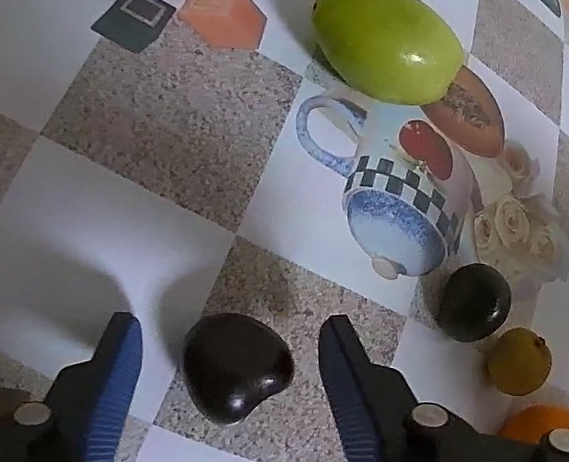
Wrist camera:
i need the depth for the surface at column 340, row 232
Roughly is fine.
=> approx. 16 centimeters
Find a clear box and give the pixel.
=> not in view
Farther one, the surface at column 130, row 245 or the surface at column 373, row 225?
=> the surface at column 373, row 225
